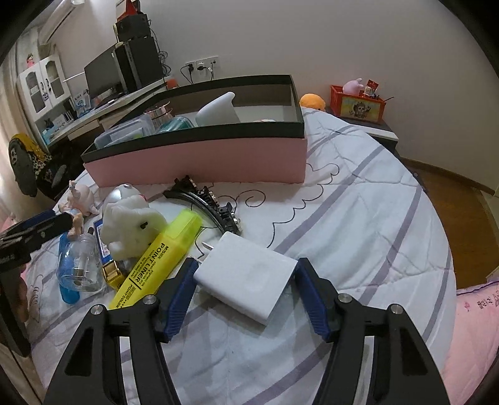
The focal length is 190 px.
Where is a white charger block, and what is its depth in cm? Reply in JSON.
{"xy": [246, 276], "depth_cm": 10.0}
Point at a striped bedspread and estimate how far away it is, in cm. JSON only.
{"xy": [359, 218], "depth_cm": 13.3}
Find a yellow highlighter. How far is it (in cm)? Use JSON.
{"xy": [156, 262], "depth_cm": 12.3}
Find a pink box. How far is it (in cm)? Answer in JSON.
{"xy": [200, 156], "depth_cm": 16.5}
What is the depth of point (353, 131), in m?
0.221
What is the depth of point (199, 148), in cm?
15.8
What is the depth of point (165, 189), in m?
0.191
